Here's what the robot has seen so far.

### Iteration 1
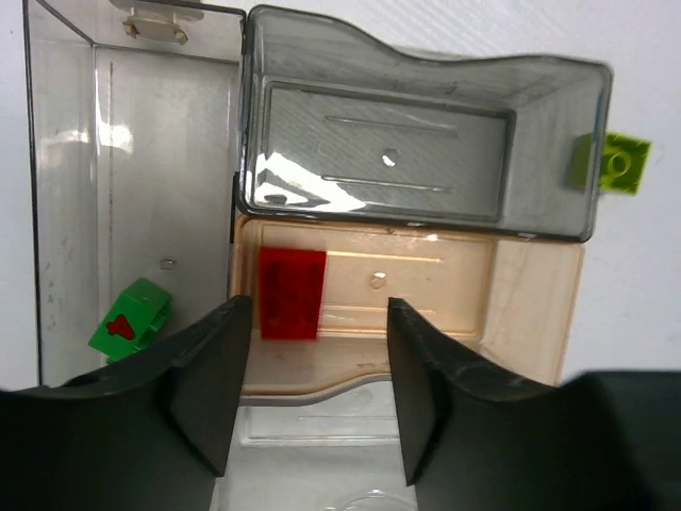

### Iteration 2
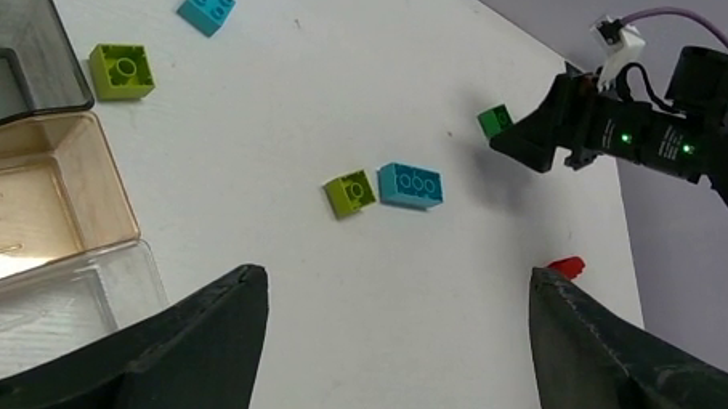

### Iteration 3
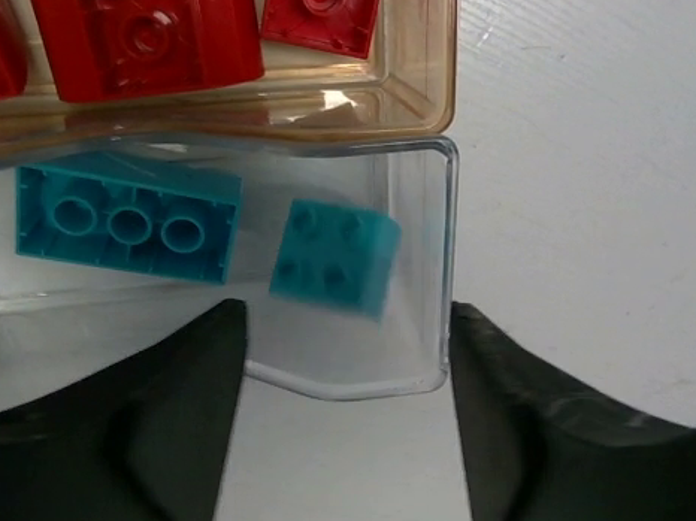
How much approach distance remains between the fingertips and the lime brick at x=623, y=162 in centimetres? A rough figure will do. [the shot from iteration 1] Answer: Around 12 cm forward.
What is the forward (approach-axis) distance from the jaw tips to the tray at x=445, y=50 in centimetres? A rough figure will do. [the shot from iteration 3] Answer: Around 4 cm forward.
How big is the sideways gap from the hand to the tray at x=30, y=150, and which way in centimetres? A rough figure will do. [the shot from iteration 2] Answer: Probably 23 cm left.
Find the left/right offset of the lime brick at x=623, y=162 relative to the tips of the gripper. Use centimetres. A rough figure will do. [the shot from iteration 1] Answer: Around 17 cm right.
